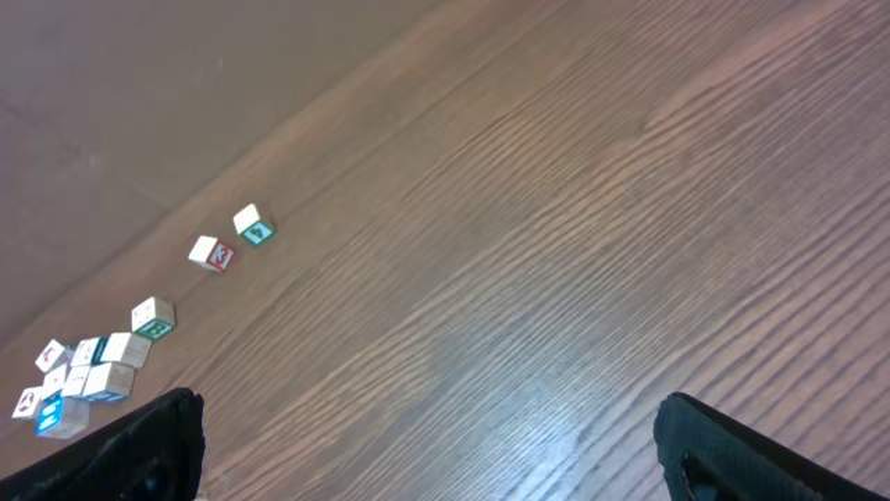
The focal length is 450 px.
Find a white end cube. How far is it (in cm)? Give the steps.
Position in the image: (109, 380)
Endpoints: (109, 363), (109, 401)
Apparent span = 401 - 363 = 38 px
Real span ~ 4.2 cm
Depth = focal length * real span / apparent span = 450 * 4.2 / 38 = 49.7 cm
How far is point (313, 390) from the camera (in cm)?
40.4
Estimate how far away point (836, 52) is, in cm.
37.7
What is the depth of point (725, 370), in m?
0.29
